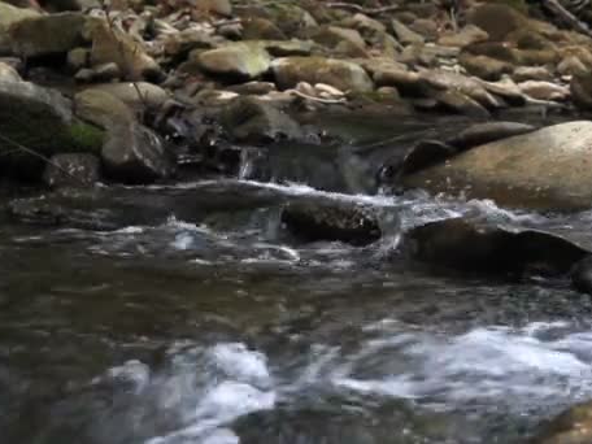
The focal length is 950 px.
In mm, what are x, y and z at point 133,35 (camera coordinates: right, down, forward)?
(-1980, -2264, 11539)

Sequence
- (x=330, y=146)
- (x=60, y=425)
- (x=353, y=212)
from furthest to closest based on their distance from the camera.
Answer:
(x=330, y=146)
(x=353, y=212)
(x=60, y=425)

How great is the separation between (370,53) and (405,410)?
9.96 metres

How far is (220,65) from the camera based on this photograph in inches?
420

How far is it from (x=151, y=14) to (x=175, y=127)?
4.94m

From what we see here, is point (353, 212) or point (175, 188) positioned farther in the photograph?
point (175, 188)

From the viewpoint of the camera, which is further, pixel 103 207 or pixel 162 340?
pixel 103 207

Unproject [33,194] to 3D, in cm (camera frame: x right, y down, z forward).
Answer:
(-195, -21, 704)

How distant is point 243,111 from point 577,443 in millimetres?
6390

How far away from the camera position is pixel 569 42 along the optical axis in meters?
16.9

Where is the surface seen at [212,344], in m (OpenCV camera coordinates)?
(-0.37, 0.54, 4.20)

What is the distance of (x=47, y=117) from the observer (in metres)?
7.38

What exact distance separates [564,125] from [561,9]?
506 inches

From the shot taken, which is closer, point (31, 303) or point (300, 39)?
point (31, 303)

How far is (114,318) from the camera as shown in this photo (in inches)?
176

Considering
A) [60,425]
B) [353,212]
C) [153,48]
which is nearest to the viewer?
[60,425]

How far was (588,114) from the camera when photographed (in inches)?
449

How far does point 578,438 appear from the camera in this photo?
114 inches

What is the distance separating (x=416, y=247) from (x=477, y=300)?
2.95ft

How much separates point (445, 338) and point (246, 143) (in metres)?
4.42

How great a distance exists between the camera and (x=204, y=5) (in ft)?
44.3

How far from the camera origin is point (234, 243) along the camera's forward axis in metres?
6.14

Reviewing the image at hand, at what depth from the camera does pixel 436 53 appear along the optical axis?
13968mm
